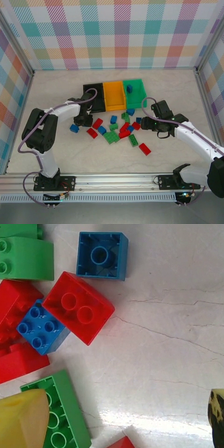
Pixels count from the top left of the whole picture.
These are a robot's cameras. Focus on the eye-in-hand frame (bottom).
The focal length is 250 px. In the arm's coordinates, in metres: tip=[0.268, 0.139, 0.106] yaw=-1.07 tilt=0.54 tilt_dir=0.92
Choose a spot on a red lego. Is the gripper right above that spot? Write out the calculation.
Red lego: at (77, 307)
Where the gripper would land: (157, 359)
Error right in the picture ~ -0.055 m
Error up in the picture ~ 0.039 m
Picture right, in the arm's axes = (cos(yaw), sin(yaw)) = (cos(-1.07), sin(-1.07)) = (0.480, -0.877)
Picture up, in the arm's axes = (-sin(yaw), cos(yaw)) = (0.877, 0.480)
Move = error right * picture right + error up * picture up = -0.055 * (0.480, -0.877) + 0.039 * (0.877, 0.480) = (0.008, 0.067) m
Target = tip + move = (0.268, 0.139) + (0.008, 0.067) = (0.276, 0.206) m
Length of the move = sqrt(0.008**2 + 0.067**2) = 0.067 m
Lined up (within 0.02 m)? 0.067 >= 0.02, so no
